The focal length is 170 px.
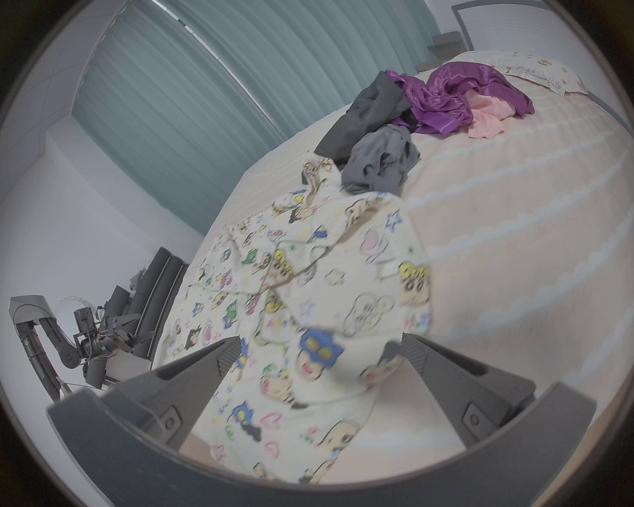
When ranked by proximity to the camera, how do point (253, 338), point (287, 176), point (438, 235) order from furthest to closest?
point (287, 176) > point (253, 338) > point (438, 235)

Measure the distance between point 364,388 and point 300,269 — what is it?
16.1cm

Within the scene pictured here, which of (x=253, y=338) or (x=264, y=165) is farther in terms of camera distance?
(x=264, y=165)

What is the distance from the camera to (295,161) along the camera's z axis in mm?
599

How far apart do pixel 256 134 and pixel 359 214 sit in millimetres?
1503

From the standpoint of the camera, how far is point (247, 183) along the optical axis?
87.9 cm

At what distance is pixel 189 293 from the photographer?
47.4 centimetres

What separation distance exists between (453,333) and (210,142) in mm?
1901

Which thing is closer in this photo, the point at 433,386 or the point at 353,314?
the point at 433,386

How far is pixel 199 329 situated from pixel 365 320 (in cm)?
34.2

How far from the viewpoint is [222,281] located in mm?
357

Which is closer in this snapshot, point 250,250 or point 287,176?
point 250,250

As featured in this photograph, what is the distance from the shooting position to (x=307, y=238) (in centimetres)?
24.1

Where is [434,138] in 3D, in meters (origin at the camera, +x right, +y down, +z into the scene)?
(0.223, -0.218, 0.243)

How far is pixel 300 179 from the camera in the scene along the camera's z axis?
0.45 meters

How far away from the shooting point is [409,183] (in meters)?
0.22

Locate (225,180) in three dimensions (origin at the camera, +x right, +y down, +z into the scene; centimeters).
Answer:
(-94.5, -76.1, 155.5)

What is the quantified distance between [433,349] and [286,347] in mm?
160

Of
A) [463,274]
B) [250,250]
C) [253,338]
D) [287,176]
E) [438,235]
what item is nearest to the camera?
[463,274]

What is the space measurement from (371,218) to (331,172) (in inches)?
6.93

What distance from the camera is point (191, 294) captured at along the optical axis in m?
0.42

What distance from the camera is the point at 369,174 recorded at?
7.55 inches

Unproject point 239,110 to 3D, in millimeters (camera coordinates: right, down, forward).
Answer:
(-620, -1153, 1053)
